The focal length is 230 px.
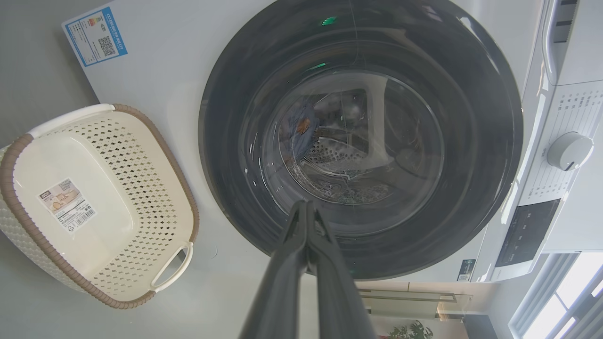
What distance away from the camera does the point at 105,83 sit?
0.33 metres

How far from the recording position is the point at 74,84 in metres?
0.33

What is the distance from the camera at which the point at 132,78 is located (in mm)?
333

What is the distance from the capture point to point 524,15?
249 millimetres

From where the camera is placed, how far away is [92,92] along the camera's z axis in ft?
1.12
